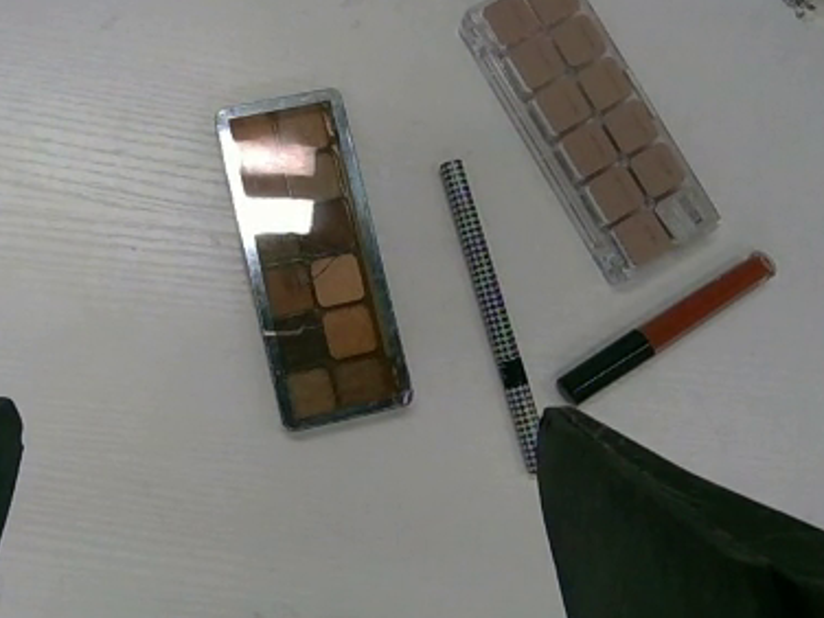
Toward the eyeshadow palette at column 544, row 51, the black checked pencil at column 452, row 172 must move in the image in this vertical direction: up.
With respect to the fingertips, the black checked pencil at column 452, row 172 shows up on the right side of the frame.
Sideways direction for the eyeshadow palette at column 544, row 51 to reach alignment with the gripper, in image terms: left.
